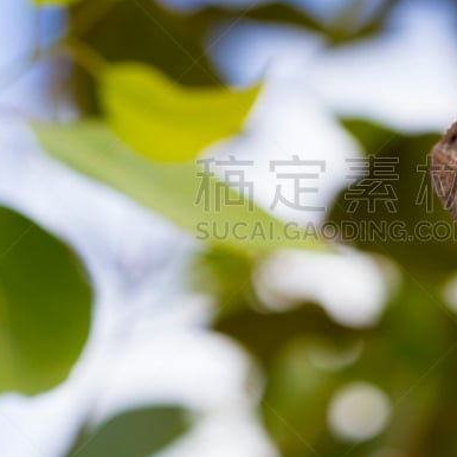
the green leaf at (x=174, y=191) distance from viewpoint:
22.2 cm
